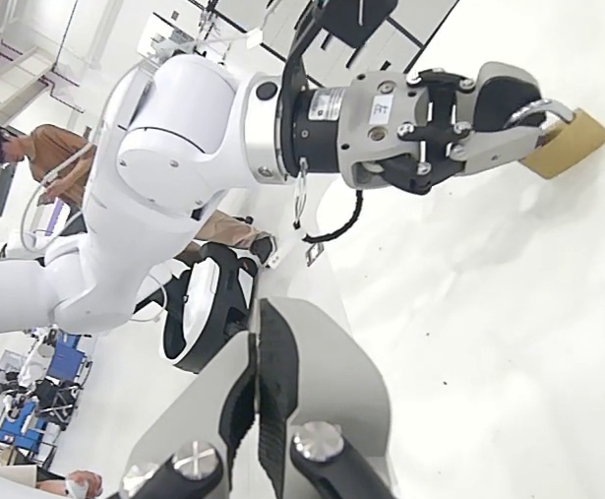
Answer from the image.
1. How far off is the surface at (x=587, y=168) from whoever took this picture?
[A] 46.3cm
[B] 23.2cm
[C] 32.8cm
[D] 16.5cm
C
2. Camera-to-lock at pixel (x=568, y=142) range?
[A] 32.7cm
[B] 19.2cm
A
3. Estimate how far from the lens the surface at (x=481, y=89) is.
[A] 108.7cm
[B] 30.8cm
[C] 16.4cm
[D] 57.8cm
B
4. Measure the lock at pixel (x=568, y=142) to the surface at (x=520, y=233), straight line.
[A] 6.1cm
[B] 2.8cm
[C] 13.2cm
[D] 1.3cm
A
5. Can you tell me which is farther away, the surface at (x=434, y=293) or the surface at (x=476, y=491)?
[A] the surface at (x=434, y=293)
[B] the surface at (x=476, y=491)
A
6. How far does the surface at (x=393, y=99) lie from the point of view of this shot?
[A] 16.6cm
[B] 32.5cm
B
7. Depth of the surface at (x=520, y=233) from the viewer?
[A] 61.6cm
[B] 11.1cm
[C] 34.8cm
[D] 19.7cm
C
